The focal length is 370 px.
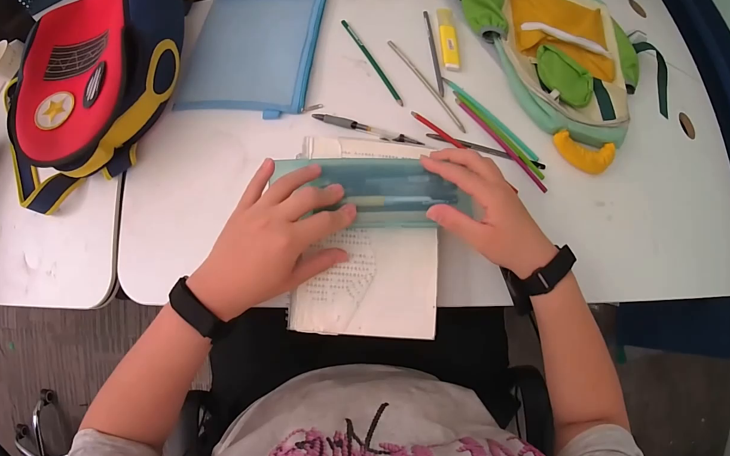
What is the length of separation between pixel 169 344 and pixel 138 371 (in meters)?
0.043

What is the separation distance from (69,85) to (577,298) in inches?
26.64

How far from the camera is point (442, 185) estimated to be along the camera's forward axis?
38.6cm

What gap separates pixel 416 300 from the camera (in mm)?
370

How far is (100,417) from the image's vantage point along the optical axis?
0.258 meters

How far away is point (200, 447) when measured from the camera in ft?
1.317

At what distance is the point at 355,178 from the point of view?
0.381 m

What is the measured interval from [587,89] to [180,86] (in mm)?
600

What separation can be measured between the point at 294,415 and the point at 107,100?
16.20 inches

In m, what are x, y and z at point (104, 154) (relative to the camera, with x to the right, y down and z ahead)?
(-0.326, -0.108, 0.378)

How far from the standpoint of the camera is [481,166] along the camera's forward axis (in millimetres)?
368

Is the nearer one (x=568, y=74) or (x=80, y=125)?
(x=80, y=125)

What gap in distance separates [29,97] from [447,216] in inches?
22.42

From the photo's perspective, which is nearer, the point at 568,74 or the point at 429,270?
the point at 429,270

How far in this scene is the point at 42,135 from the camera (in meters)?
0.339

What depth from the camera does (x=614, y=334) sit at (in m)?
1.188

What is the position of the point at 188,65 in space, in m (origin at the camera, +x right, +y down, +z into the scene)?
(-0.247, -0.250, 0.460)

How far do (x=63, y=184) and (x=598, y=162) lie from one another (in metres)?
0.755

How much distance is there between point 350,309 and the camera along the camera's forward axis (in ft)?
1.194

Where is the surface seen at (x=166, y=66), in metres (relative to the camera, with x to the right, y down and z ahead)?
(-0.246, -0.222, 0.397)
